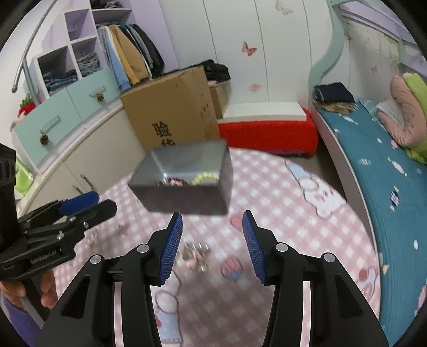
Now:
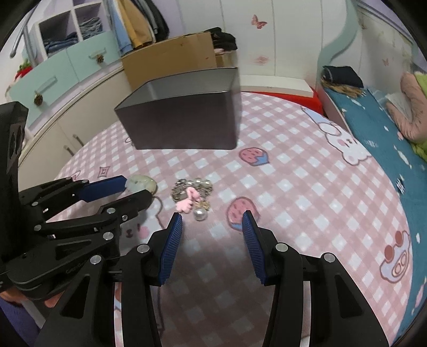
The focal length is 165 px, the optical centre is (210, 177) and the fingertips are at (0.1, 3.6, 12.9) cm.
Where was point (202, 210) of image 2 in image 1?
[204, 267]
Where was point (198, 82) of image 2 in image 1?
[195, 152]
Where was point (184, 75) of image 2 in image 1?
[182, 147]
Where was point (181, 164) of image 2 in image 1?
[187, 230]
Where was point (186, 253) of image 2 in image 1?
[195, 294]
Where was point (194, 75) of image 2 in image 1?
[192, 147]
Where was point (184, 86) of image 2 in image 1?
[183, 156]
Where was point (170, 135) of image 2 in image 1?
[176, 202]
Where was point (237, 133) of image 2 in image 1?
[228, 203]
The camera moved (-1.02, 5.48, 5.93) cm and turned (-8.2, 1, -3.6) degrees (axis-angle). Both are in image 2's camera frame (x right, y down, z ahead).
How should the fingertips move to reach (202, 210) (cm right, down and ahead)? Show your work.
Match in image 1: (204, 267)
Lens distortion: too large to triangulate
Estimated depth ≈ 14.1 cm
Right of the camera = (x − centre x) × depth ÷ focal length = (202 − 210) × 14.1 ÷ 165 = -0.7 cm
Down from the camera = (y − centre y) × depth ÷ focal length = (210 − 177) × 14.1 ÷ 165 = 2.8 cm
Offset = (right, down, depth) − fingertips = (-0.7, 2.8, 14.1) − (0.1, 3.6, 12.9) = (-0.8, -0.8, 1.2) cm
If I closed now, would that point be between the fingertips? maybe
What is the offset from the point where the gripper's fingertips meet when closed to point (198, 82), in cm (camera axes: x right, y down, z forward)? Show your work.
Match in image 1: (195, 152)
Lens distortion: too large to triangulate
Estimated depth ≈ 21.2 cm
Right of the camera ≈ -1.8 cm
Down from the camera ≈ -13.9 cm
Offset = (right, down, depth) − fingertips = (-1.8, -13.9, 21.2) − (0.1, 3.6, 12.9) = (-1.9, -17.5, 8.3) cm
If I closed now, would that point be between the fingertips? no
